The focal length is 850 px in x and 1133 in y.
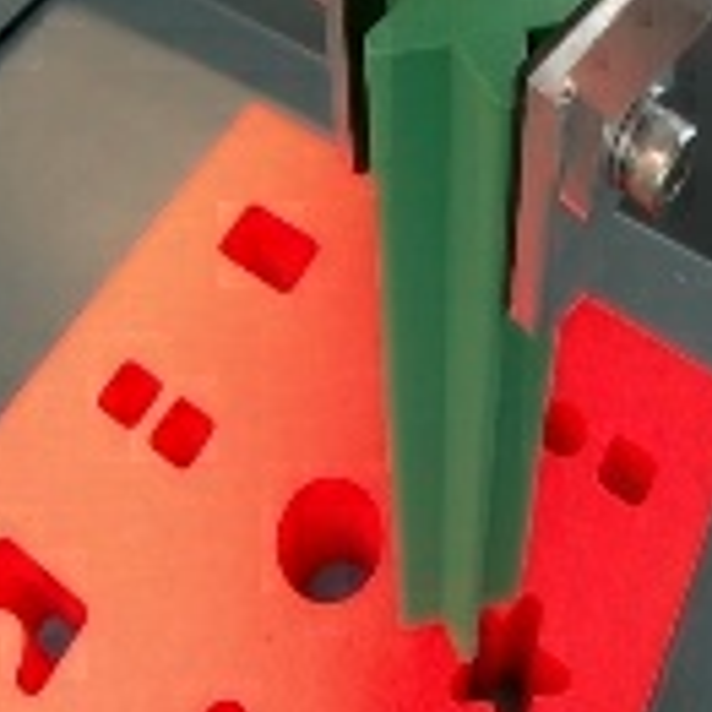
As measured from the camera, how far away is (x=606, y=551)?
0.921 ft

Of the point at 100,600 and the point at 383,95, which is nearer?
the point at 383,95

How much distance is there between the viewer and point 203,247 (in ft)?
1.14

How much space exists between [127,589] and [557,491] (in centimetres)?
14.7

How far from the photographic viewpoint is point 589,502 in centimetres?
28.9

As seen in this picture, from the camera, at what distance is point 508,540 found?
19.7 cm

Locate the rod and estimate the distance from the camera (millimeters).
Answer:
[459, 334], 155 millimeters

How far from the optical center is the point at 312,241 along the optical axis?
0.35 metres

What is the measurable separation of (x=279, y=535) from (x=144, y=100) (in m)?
0.24

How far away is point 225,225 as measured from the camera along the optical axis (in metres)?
0.35

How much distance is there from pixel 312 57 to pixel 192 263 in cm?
17.2

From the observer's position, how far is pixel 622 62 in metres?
0.10

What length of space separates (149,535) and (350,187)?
135mm

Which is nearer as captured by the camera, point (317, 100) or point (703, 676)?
point (703, 676)

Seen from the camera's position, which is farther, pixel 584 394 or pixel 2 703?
pixel 584 394

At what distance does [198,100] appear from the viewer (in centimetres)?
46.4

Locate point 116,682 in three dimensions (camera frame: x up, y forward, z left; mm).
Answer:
(-77, 270, 75)

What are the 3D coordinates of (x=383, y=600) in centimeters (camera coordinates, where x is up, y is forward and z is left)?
(-6.0, 27.7, -0.9)
